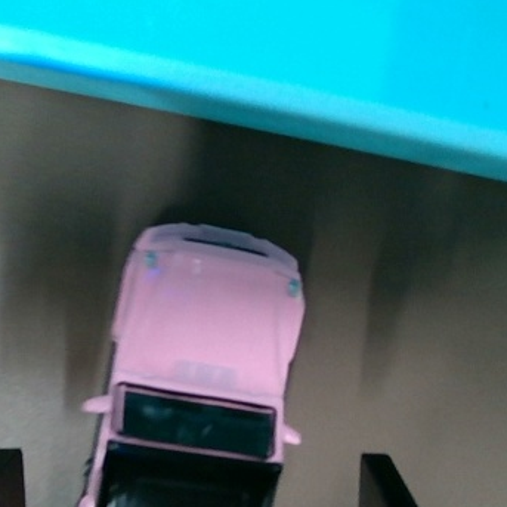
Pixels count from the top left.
Operator: Tell me whether the turquoise bin at (246, 3) is left or right of the end effector. Answer in a sentence.
Robot: With the gripper as reference, the turquoise bin at (246, 3) sits to the right.
Operator: How far does the pink jeep toy at (194, 417) lie from the point of view of this shot? No need to be exact. Answer in a sentence.
Robot: The distance between the lens and the pink jeep toy at (194, 417) is 142 millimeters.
Operator: What is the forward (approach-axis) distance from the jaw tips to the turquoise bin at (246, 3)? No need to be exact. Answer in a sentence.
Robot: To be level with the turquoise bin at (246, 3), the gripper must still advance 29 millimeters.
